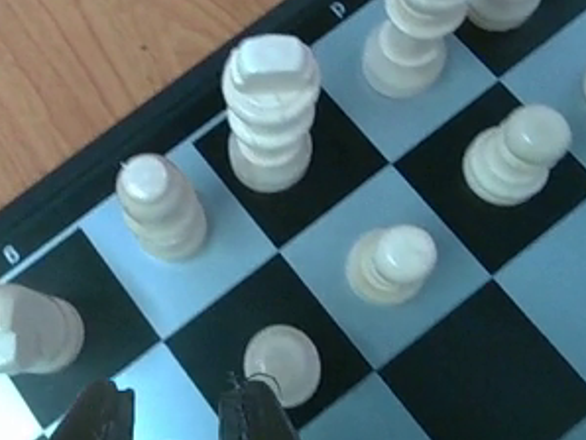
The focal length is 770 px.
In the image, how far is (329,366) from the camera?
165 mm

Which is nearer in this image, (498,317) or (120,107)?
(498,317)

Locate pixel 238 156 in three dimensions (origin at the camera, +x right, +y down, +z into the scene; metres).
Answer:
(-0.012, -0.013, 0.162)

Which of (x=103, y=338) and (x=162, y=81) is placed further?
(x=162, y=81)

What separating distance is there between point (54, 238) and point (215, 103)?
4.8 centimetres

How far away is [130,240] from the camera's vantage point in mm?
169

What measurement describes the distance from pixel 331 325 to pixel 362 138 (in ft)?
0.137

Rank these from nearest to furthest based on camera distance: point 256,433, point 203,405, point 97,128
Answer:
point 256,433 → point 203,405 → point 97,128

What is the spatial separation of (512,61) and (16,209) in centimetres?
11.7

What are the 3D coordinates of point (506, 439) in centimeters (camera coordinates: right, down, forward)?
(4.1, 4.3, 16.4)

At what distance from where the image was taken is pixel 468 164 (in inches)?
6.74

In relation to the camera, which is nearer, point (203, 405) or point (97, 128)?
point (203, 405)

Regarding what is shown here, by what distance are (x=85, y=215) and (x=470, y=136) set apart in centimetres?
8.7

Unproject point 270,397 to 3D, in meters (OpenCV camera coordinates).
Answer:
(-0.003, 0.020, 0.089)

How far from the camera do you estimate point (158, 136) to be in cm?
17.4

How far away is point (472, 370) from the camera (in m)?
0.166

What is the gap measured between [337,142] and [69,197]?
0.202 ft

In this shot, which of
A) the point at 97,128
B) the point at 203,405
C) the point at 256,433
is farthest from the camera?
the point at 97,128

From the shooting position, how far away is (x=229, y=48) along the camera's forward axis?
0.179 meters

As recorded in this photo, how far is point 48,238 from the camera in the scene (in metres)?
0.168

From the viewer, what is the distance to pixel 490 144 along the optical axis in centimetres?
16.3

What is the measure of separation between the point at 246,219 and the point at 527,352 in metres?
0.063

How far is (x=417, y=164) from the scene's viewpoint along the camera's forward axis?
17.5 centimetres
